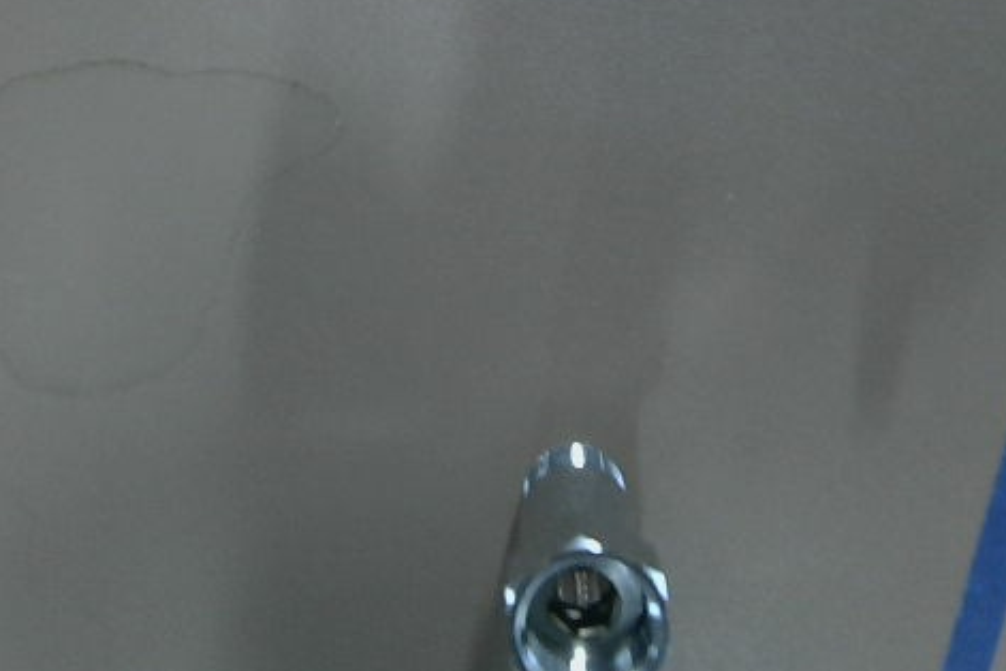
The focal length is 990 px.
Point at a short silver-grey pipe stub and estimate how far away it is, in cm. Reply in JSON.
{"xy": [586, 586], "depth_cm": 16.1}
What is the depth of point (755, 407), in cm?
20.3
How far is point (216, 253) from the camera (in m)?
0.200
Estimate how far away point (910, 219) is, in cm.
19.9
